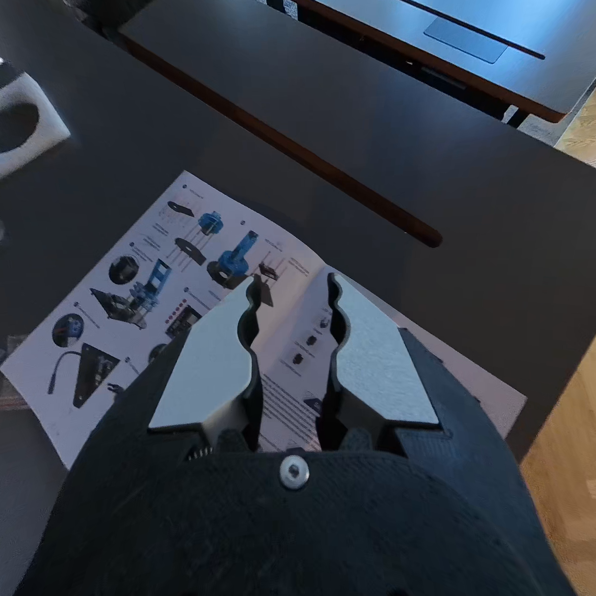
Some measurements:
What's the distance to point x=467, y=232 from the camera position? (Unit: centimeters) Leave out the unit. 25.6
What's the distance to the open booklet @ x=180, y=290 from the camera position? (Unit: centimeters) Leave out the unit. 25.2
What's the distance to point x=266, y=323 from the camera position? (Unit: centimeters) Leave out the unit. 23.9
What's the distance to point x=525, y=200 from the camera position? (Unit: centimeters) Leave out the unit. 26.0
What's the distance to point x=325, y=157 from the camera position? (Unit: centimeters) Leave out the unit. 28.9
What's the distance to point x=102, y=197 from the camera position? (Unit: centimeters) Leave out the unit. 29.7
